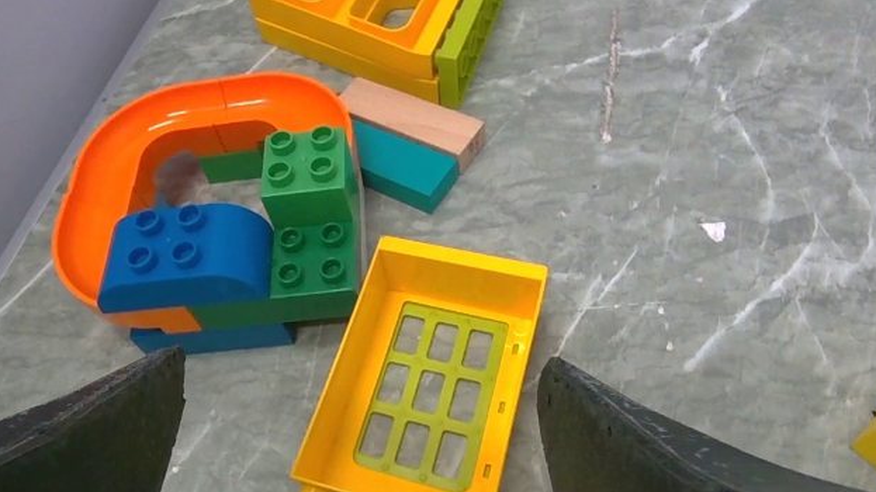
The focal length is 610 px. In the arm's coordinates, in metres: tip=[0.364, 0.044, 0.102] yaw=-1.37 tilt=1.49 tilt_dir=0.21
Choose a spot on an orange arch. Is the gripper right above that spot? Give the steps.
Orange arch: pixel (208, 115)
Going straight down, the gripper lands at: (393, 473)
Gap right in the image: about -0.087 m
Gap up in the image: about 0.166 m
Image right, in the arm's axes = (cos(yaw), sin(yaw)) = (cos(-1.37), sin(-1.37)) = (0.199, -0.980)
Image up, in the arm's axes = (-sin(yaw), cos(yaw)) = (0.980, 0.199)
Move = gap right * image right + gap up * image up = -0.087 * (0.199, -0.980) + 0.166 * (0.980, 0.199) = (0.145, 0.118) m
Target = tip + move = (0.364, 0.044) + (0.145, 0.118) = (0.509, 0.162) m
Length of the move = sqrt(0.145^2 + 0.118^2) = 0.187 m
Lined up (within 0.02 m)? 0.187 >= 0.02, so no
